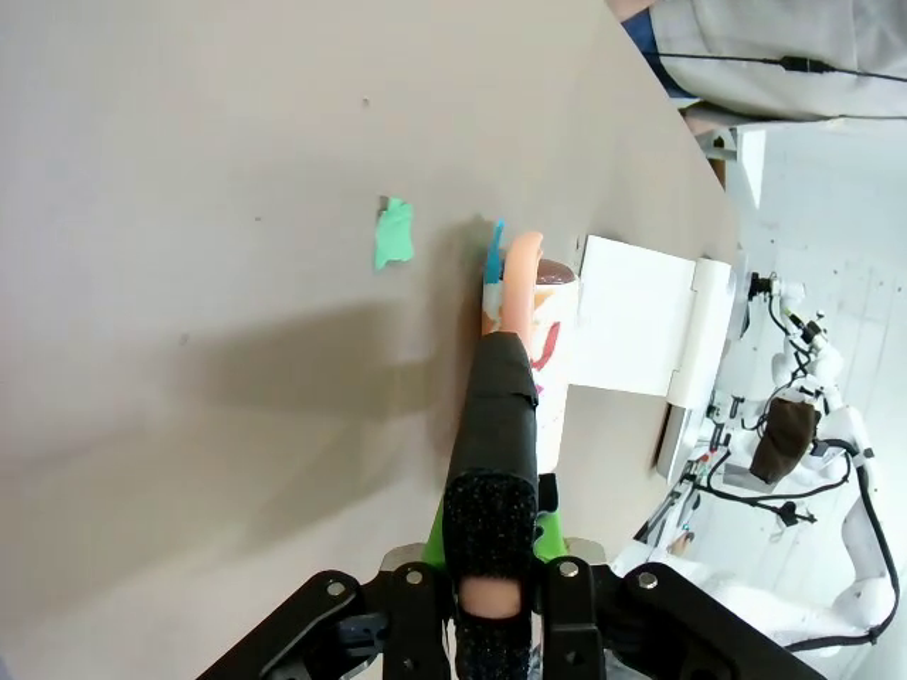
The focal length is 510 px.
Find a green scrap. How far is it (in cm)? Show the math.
Pixel: (393, 234)
Edge pixels: (393, 197), (393, 262)
Apparent size = 262 - 197 = 65 px
Actual size ≈ 2.5 cm
Depth = focal length · actual size / apparent size = 510 · 2.5 / 65 = 19.6 cm
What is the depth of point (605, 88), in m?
0.307
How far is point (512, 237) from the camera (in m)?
0.256
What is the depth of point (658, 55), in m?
0.543
